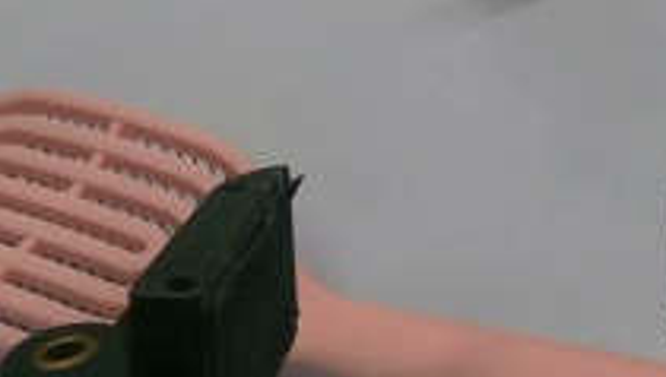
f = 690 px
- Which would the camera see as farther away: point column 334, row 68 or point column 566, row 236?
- point column 334, row 68
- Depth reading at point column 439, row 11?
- 303 mm
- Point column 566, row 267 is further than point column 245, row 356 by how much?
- 124 mm
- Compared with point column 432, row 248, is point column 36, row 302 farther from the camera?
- nope
